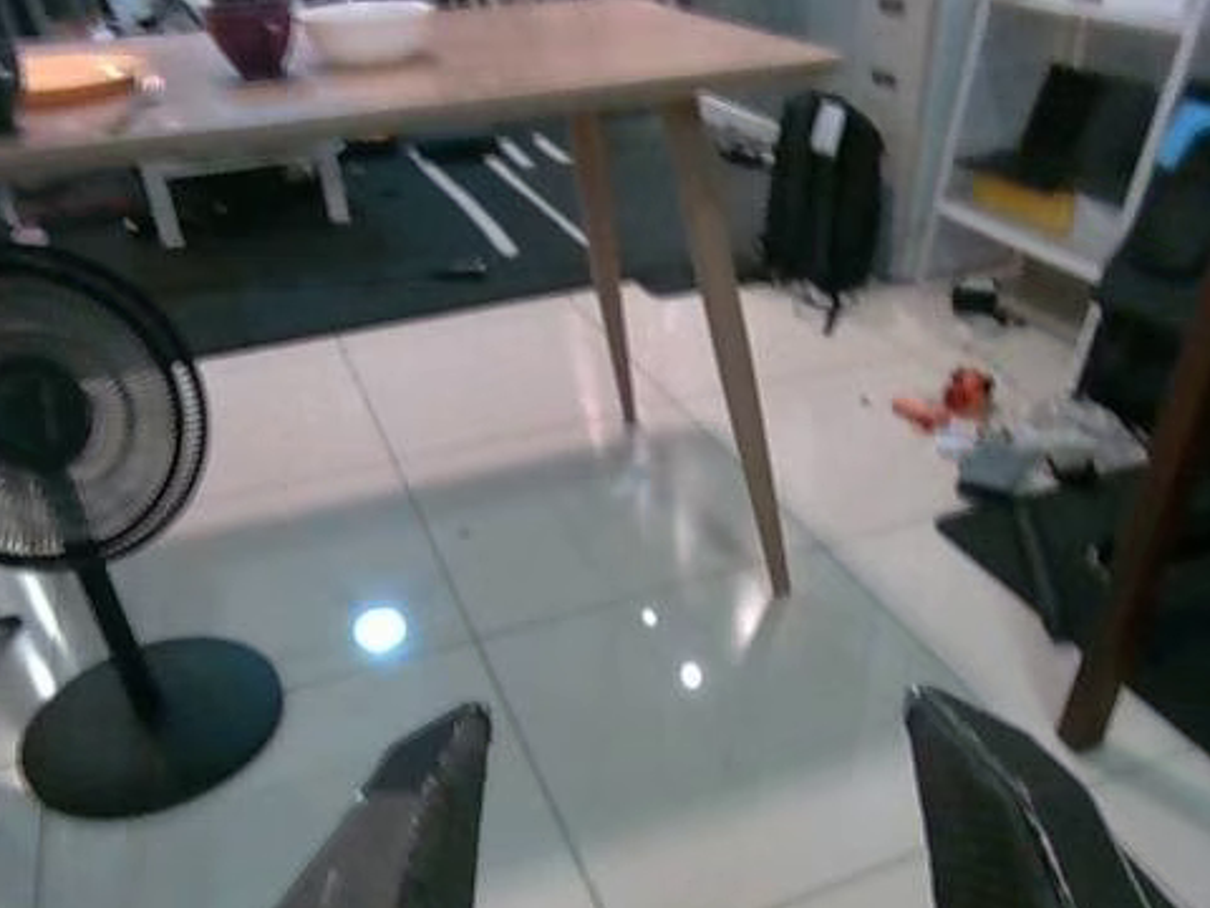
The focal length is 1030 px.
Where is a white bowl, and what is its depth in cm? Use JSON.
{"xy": [354, 34], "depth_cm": 101.3}
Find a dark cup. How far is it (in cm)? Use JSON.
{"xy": [248, 31], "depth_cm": 98.5}
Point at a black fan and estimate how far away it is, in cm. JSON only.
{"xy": [23, 392], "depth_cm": 96.3}
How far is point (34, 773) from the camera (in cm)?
114.4
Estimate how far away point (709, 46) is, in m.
1.08
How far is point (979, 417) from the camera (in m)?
1.80
